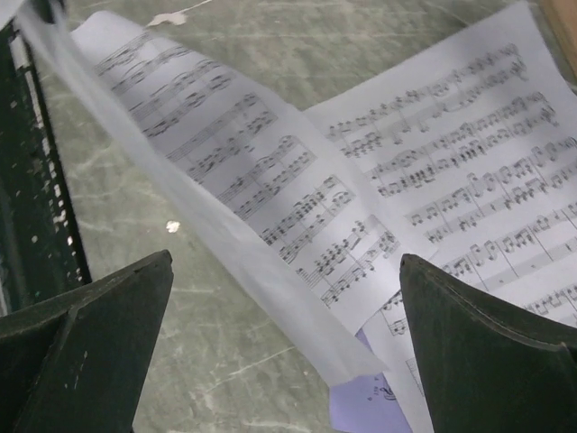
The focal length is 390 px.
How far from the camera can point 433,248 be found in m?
0.269

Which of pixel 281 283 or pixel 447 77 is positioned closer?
pixel 281 283

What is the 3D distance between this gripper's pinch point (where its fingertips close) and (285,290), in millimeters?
41

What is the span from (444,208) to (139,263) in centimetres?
21.6

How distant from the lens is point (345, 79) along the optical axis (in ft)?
0.994

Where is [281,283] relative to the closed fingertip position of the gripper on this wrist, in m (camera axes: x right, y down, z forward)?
(-0.001, 0.014, 0.037)

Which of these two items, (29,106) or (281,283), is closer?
(281,283)

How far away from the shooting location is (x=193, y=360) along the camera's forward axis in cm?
28.3

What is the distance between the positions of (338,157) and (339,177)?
0.051 feet

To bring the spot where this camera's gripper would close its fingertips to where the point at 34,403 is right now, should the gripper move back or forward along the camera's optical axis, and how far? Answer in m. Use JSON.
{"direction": "back", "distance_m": 0.074}

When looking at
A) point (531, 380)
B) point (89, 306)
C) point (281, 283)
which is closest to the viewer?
point (531, 380)

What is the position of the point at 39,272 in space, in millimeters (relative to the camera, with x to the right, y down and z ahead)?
(-193, 44, 306)

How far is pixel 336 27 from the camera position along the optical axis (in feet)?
1.018

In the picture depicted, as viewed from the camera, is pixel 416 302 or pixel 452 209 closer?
pixel 416 302

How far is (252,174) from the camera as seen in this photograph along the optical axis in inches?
11.75

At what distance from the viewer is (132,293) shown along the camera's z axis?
0.117 m

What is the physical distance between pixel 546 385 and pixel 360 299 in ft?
0.708

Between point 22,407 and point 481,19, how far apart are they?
35.5cm

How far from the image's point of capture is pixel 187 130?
0.974 feet

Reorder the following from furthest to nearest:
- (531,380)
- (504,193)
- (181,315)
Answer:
1. (181,315)
2. (504,193)
3. (531,380)

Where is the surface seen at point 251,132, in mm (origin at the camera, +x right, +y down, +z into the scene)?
(-29, -65, 302)

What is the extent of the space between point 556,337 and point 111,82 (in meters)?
0.307

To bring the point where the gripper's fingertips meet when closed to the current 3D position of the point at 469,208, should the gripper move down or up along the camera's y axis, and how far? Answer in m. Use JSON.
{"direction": "up", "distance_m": 0.023}

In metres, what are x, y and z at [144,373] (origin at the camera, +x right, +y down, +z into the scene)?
(-0.046, 0.050, 0.127)

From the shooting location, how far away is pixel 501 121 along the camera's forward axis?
0.917 ft

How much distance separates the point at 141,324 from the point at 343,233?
182 millimetres

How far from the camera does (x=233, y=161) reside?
0.984 feet
